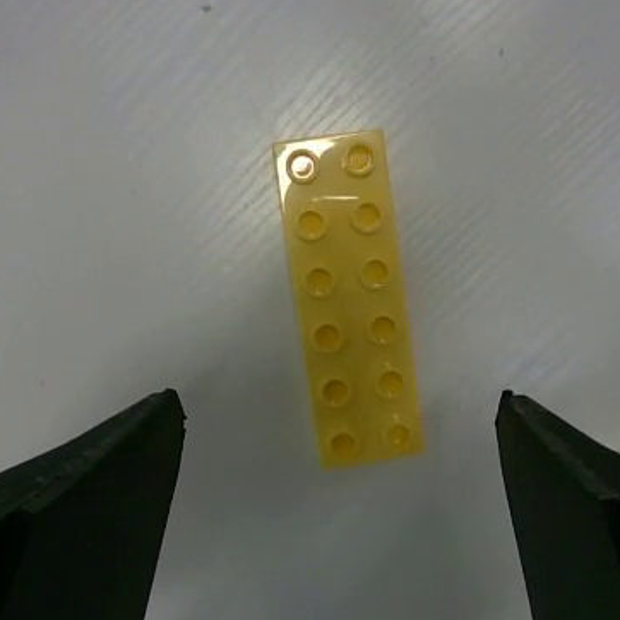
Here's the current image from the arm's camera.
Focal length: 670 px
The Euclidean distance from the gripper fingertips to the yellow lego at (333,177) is 8 cm.
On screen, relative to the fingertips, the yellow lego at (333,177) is higher.
